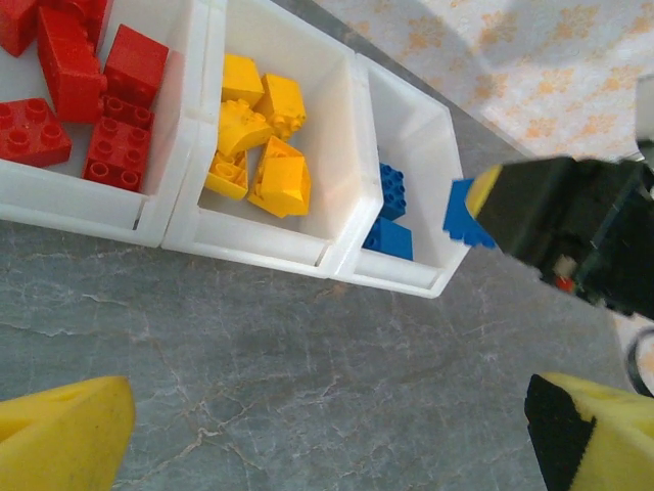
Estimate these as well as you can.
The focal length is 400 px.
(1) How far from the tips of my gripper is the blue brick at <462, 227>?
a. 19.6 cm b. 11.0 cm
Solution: a
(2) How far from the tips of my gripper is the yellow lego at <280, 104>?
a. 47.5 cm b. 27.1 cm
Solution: b
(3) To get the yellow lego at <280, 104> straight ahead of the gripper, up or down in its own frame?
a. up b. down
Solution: a
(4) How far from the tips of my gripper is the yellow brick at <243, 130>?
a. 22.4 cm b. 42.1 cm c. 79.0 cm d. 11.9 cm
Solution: a
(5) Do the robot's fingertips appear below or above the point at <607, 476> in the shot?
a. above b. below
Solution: a
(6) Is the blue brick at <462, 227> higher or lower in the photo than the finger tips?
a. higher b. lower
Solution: a
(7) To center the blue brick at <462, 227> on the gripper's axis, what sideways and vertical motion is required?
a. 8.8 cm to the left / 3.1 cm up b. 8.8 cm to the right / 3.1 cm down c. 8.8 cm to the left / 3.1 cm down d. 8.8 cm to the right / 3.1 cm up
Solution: b
